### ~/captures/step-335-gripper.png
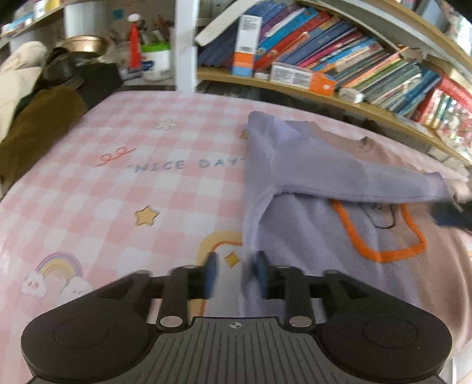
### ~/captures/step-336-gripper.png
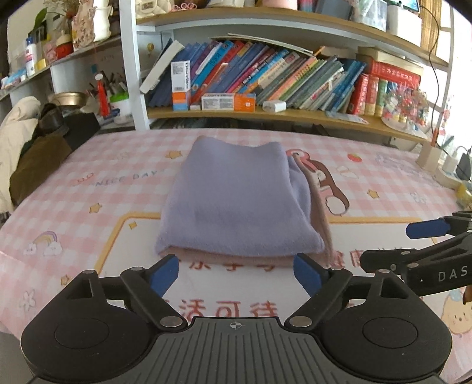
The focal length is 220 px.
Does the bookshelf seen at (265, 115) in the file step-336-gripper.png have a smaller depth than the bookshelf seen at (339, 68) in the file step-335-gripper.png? no
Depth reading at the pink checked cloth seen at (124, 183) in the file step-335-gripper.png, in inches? 9.2 inches
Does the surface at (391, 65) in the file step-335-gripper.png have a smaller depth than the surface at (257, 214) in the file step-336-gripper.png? no
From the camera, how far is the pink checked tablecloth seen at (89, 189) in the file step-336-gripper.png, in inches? 13.9 inches
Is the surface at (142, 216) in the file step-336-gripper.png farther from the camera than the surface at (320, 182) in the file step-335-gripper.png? yes
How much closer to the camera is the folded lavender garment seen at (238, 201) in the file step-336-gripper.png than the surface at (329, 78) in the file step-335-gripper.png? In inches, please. 5.9 inches
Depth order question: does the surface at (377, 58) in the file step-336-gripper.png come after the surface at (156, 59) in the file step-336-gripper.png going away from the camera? no
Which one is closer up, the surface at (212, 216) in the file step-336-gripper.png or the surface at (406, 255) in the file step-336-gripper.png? the surface at (406, 255) in the file step-336-gripper.png
